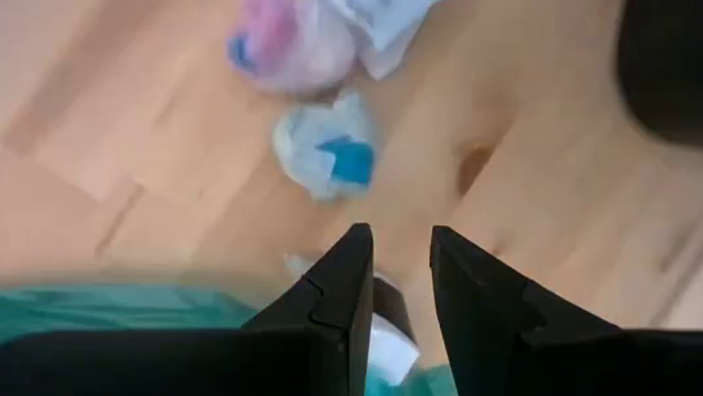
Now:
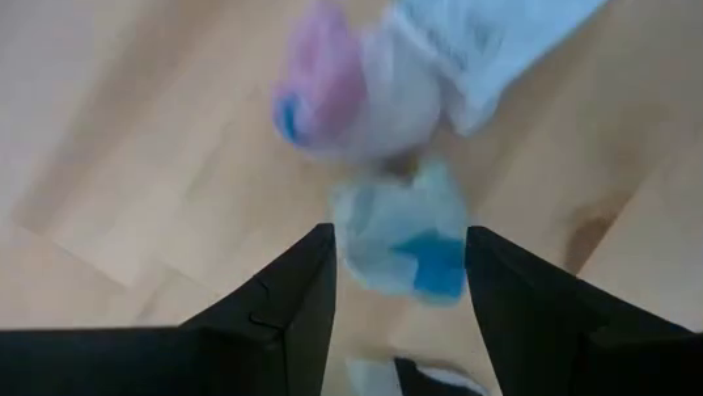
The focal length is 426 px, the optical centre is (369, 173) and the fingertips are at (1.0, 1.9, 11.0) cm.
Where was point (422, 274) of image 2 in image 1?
[338, 165]
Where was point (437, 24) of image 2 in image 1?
out of view
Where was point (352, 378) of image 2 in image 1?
[289, 270]
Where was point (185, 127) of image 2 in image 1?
[155, 67]
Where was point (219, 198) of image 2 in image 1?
[182, 125]
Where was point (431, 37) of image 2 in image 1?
[349, 2]
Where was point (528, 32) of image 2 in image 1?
out of view
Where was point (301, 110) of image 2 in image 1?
[251, 43]
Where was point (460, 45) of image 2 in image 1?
[369, 8]
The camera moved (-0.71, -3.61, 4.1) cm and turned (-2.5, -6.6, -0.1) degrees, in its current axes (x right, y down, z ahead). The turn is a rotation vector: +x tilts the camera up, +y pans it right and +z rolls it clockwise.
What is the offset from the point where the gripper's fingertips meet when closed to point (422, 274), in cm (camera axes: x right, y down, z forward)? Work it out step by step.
Same point in image 1: (338, 165)
Lens distortion: small
With the camera's turn undone = (338, 165) rotated by (2.5, 6.6, 0.1) degrees = (387, 146)
Disparity in y = 146 − 274 = -128 px
Pixels from centre = 146 − 173 = -27 px
Depth = (focal length × move down − pixels from centre × move ahead) / disparity = (426 × (-3.61) − (-27) × 4.1) / (-128) = (-1537.86 − (-110.7)) / (-128) = -1427.16 / (-128) = 11.1 cm
Right of the camera = (x − centre x) × depth / focal length = (422 − 369) × 11.1 / 426 = 1.4 cm
Down from the camera = (y − centre y) × depth / focal length = (274 − 173) × 11.1 / 426 = 2.6 cm
From the fingertips = (right, down, depth) − fingertips = (1.4, 2.6, 11.1) − (1.0, 1.9, 11.0) = (0.4, 0.7, 0.1) cm
Between the fingers? yes
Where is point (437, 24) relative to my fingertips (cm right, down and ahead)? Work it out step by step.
Same point in image 1: out of view, so can't triangulate
Depth by eye ≈ 12.5 cm
Right of the camera = (x − centre x) × depth / focal length = (437 − 369) × 12.5 / 426 = 2.0 cm
Down from the camera = (y − centre y) × depth / focal length = (24 − 173) × 12.5 / 426 = -4.4 cm
From the fingertips = (right, down, depth) − fingertips = (2.0, -4.4, 12.5) − (1.0, 1.9, 11.0) = (1.0, -6.3, 1.5) cm
Between the fingers? no
